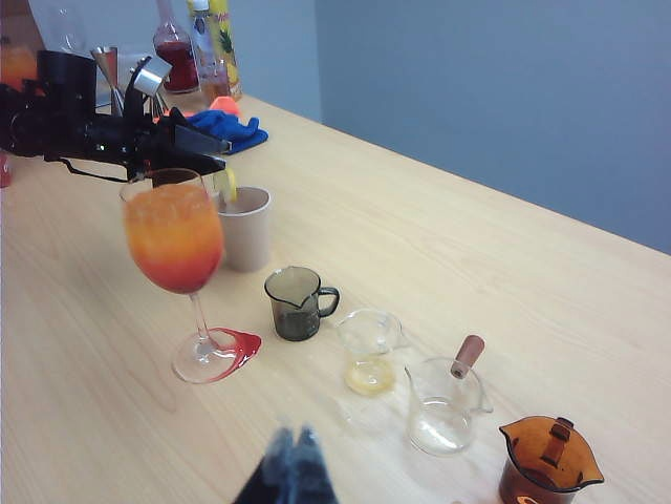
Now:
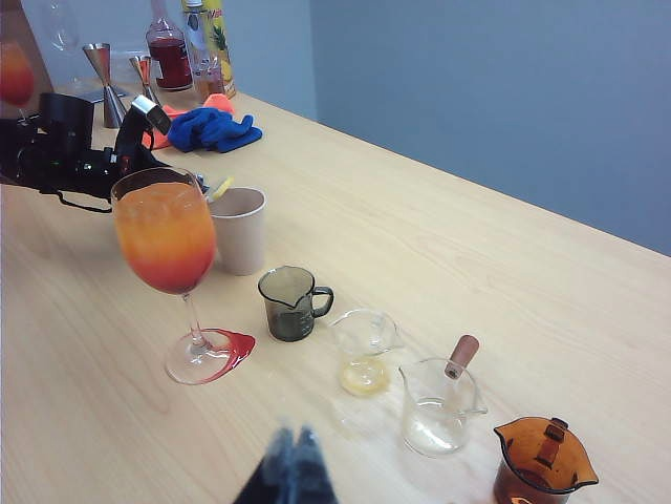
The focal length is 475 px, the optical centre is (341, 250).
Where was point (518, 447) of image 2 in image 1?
[524, 446]
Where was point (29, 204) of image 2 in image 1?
[38, 206]
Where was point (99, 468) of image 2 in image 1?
[108, 466]
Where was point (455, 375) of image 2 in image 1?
[461, 375]
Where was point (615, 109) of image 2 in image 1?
[620, 110]
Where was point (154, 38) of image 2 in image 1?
[161, 41]
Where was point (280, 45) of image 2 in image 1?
[284, 47]
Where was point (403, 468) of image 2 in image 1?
[409, 467]
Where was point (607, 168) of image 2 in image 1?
[612, 168]
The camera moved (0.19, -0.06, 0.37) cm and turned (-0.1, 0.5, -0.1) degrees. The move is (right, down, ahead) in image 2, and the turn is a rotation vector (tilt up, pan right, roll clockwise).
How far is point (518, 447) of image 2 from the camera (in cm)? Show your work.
Match in image 1: (524, 446)
Lens distortion: small
Corrected for the turn = (524, 446) rotated by (0.1, -0.5, 0.1) degrees = (519, 445)
Parallax in y = 445 - 447 = -2 px, too small to triangulate
Depth: about 36.7 cm
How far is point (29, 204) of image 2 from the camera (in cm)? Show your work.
Match in image 1: (38, 206)
Lens distortion: small
Corrected for the turn = (38, 206) rotated by (0.1, -0.5, 0.1) degrees = (32, 204)
Parallax in x = 32 - 29 = 3 px, too small to triangulate
Depth: about 77.3 cm
